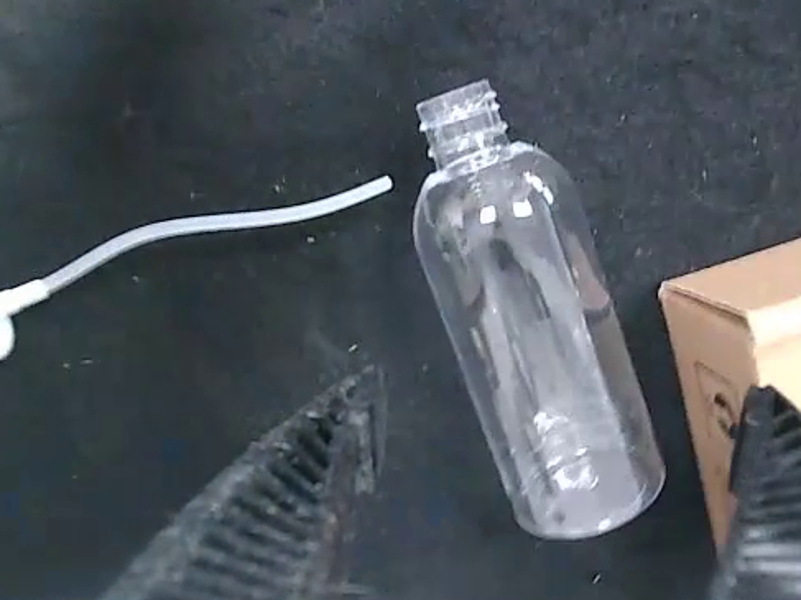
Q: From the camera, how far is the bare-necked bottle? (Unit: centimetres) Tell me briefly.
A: The distance from the camera to the bare-necked bottle is 18.5 centimeters.
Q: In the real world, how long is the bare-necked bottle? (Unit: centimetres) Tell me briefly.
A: The physical length of the bare-necked bottle comes to roughly 11.7 centimeters.
